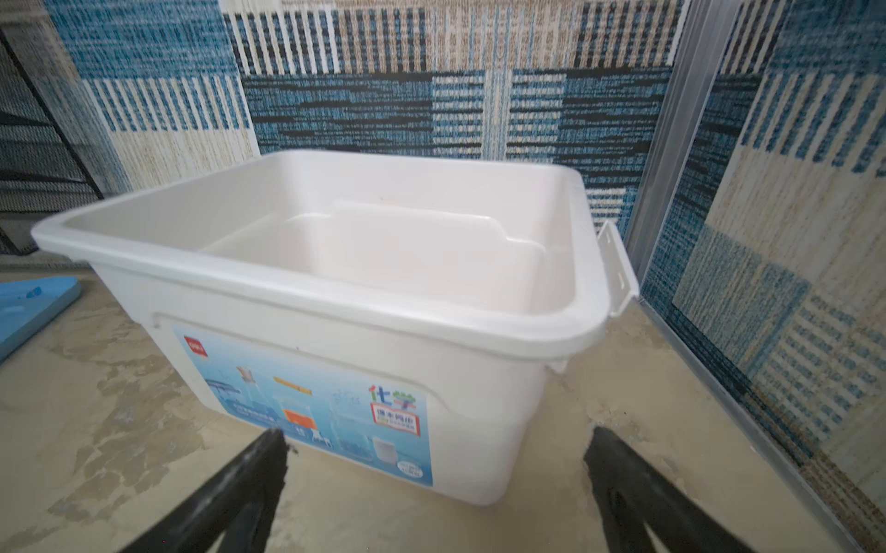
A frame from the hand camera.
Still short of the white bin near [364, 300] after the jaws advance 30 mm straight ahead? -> Yep
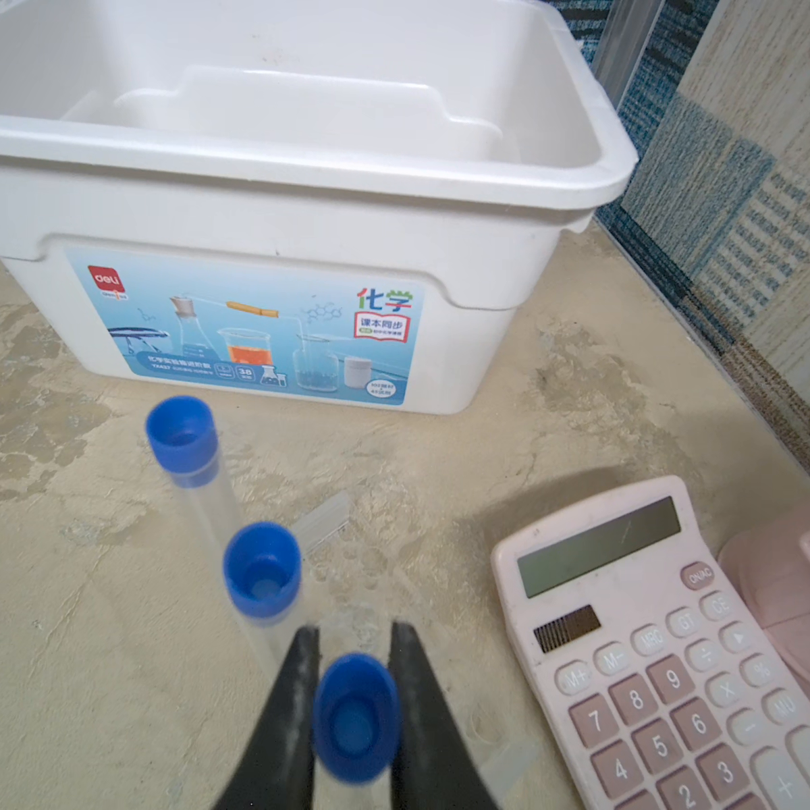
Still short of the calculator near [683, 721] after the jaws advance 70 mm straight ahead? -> Nope
